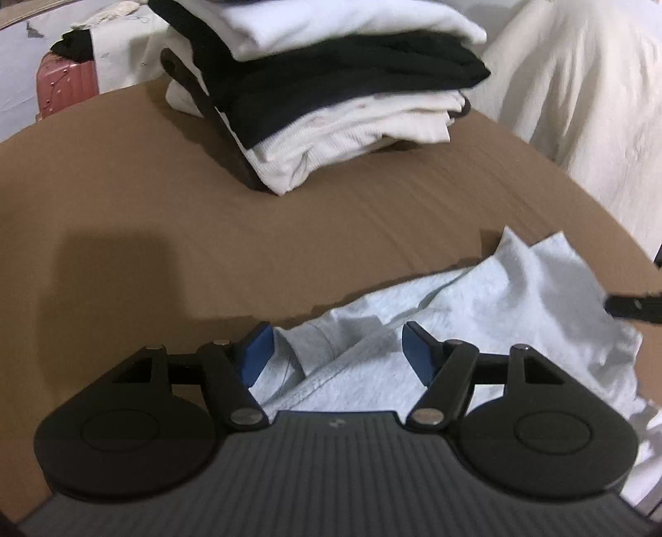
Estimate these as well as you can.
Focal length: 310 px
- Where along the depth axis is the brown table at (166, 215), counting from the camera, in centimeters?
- 21.9 cm.
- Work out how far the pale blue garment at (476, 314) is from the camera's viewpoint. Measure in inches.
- 8.5 in.
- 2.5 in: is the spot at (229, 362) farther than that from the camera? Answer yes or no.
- Yes.
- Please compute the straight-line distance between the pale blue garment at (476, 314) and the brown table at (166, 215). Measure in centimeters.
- 25.5 cm.
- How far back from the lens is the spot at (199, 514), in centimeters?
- 3.6 cm.
